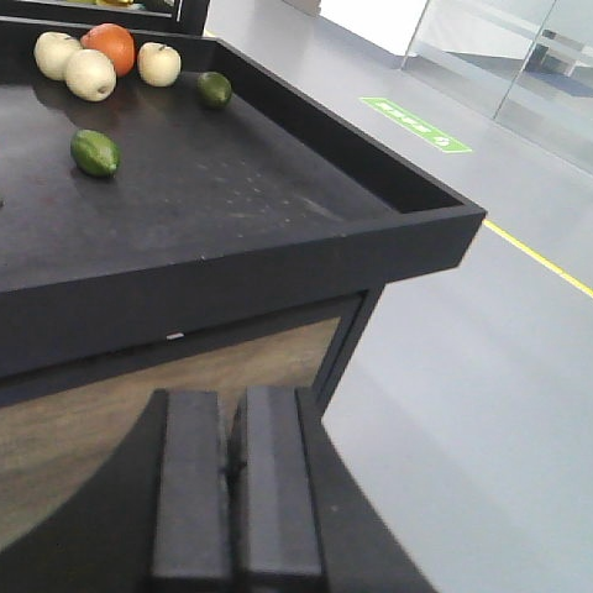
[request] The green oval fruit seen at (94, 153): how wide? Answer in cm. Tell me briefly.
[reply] I'd put it at 6.3cm.
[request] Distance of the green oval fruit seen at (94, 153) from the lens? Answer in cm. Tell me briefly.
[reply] Its depth is about 79.1cm.
